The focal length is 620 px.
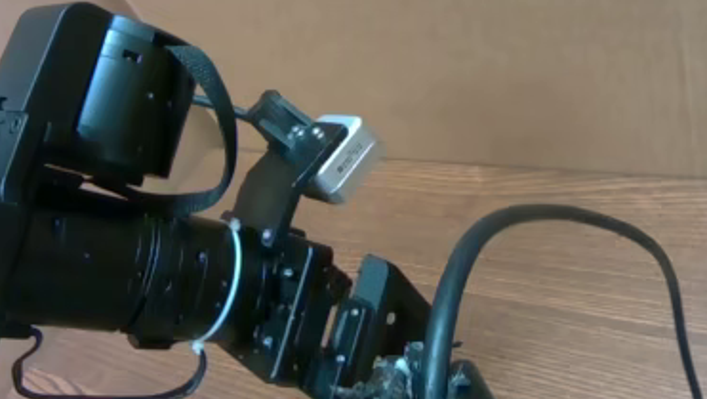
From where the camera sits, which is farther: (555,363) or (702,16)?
(555,363)

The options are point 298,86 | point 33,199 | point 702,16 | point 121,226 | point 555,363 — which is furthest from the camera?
point 298,86

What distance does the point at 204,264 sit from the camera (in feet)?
0.93

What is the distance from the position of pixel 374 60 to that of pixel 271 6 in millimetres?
128

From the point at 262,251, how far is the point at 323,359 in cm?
5.8

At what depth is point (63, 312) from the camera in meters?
0.25

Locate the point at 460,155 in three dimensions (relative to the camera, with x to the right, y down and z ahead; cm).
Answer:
(12.7, -5.2, 71.5)

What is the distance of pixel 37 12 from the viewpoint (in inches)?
9.95

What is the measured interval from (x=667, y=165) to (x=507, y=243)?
6.88 inches

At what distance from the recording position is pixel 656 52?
1.566ft

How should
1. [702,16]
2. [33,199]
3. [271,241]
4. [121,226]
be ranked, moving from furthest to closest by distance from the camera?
1. [702,16]
2. [271,241]
3. [121,226]
4. [33,199]

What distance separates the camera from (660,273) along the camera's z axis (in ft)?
1.69

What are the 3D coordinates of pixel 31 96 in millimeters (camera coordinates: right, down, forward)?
(-114, -37, 237)

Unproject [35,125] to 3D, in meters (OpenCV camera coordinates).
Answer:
(-0.112, -0.027, 0.238)

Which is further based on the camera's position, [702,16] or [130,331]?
[702,16]

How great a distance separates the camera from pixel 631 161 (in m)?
0.58

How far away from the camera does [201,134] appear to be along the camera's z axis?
99.4 centimetres

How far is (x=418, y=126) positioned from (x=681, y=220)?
0.30 meters

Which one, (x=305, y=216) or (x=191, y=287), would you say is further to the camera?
(x=305, y=216)

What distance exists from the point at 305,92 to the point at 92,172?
0.53 m

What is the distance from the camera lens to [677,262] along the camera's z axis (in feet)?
1.68

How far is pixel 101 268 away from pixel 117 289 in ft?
0.04

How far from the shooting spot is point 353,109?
75.4 cm
